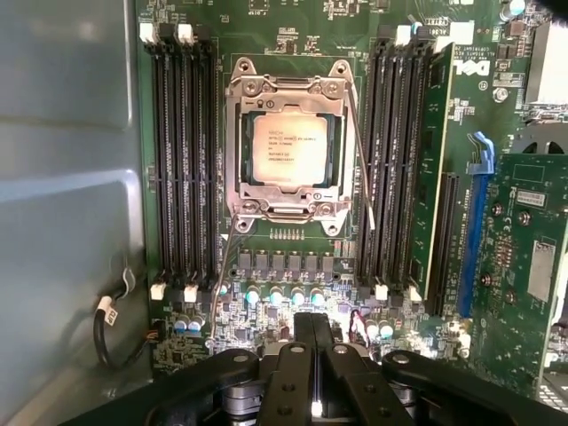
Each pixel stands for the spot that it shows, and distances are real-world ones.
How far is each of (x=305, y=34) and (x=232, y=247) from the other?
0.435 ft

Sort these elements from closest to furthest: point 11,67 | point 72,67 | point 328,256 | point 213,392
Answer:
1. point 213,392
2. point 11,67
3. point 72,67
4. point 328,256

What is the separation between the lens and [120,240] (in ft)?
0.667

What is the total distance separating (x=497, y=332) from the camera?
0.615 ft

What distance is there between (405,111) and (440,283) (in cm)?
10.6

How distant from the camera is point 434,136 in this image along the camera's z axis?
0.605 ft

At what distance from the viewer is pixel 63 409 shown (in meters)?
0.153

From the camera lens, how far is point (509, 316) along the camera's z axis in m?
0.178

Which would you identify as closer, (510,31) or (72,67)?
(72,67)

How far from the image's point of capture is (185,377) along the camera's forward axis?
0.096 m

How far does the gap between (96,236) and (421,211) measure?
176 mm

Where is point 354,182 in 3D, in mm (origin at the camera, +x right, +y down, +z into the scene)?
(42, -21, 212)

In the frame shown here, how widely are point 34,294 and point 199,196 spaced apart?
0.099 meters

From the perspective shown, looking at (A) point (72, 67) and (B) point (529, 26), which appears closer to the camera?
(A) point (72, 67)

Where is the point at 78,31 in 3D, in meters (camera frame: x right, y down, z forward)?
(-0.091, -0.082, 0.153)

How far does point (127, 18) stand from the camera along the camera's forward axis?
0.631 ft

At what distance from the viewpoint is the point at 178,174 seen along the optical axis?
8.23 inches

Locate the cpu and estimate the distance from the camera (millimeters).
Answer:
[287, 148], 201 millimeters
